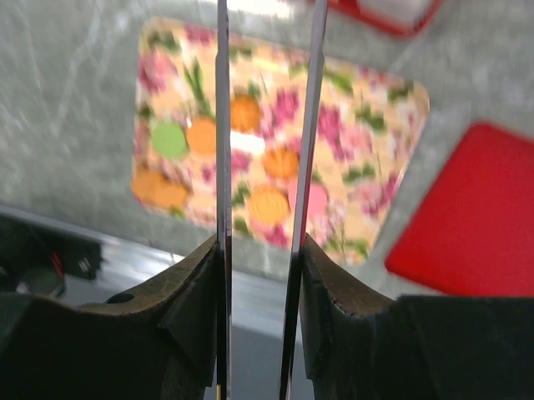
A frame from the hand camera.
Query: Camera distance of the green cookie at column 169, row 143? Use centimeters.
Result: 37.4 cm.
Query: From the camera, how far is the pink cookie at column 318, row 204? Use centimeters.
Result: 37.6 cm.
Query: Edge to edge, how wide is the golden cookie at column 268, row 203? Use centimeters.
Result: 4.7 cm.
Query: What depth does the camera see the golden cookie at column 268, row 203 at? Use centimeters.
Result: 38.0 cm.
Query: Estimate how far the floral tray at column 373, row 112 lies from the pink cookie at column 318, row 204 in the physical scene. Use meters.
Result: 0.116 m.
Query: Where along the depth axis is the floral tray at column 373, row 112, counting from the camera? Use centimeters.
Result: 33.6 cm.
